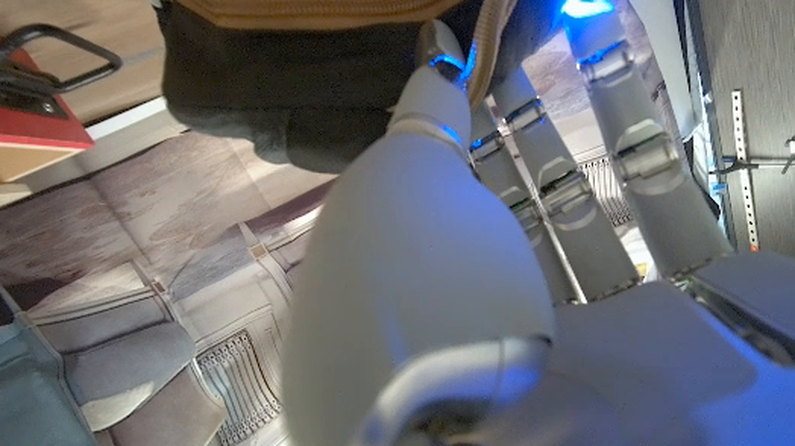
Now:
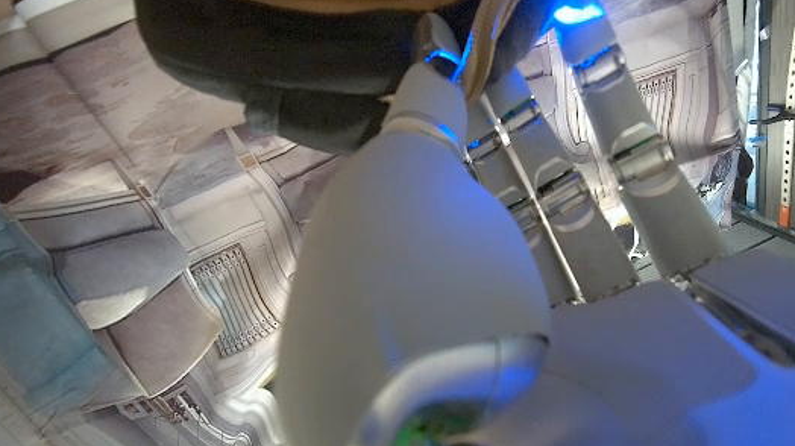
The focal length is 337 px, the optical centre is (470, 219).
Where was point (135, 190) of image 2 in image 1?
[150, 286]
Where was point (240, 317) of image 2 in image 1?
[244, 404]
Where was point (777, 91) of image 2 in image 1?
[728, 145]
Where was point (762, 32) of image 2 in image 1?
[706, 97]
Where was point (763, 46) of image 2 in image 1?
[709, 108]
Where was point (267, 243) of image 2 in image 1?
[273, 326]
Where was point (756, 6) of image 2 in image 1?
[698, 76]
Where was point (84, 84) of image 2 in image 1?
[115, 196]
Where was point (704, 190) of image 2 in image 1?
hidden
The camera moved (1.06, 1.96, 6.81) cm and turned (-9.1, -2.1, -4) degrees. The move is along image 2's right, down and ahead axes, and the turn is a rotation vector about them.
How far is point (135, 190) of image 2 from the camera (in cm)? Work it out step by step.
Same point in image 1: (150, 286)
Lens distortion: small
With the camera's turn undone = (150, 286) rotated by (9.1, 2.1, 4) degrees = (175, 209)
Shift in x = 175 - 135 = 40 px
Pixels from centre = 175 - 470 = -295 px
Depth = (focal length × move right - pixels from centre × move ahead) / shift = (337 × 1.06 - (-295) × 6.81) / 40 = (357.22 - (-2008.95)) / 40 = 2366.17 / 40 = 59.2 cm
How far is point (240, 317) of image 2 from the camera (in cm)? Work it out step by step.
Same point in image 1: (244, 404)
Lens distortion: small, but non-square pixels can throw off triangulation
Depth ≈ 68.9 cm
